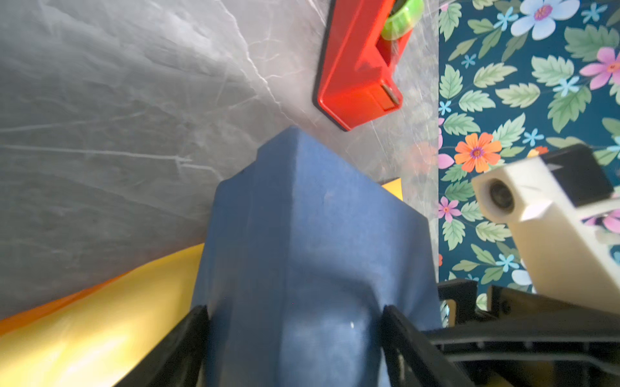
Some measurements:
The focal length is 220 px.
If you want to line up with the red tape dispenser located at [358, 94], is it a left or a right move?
right
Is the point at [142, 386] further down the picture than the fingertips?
yes
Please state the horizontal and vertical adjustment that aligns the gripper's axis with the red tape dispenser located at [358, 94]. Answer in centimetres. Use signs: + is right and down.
5.2, -7.5
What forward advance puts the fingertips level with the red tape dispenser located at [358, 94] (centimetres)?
14.9
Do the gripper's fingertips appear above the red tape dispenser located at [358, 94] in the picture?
no
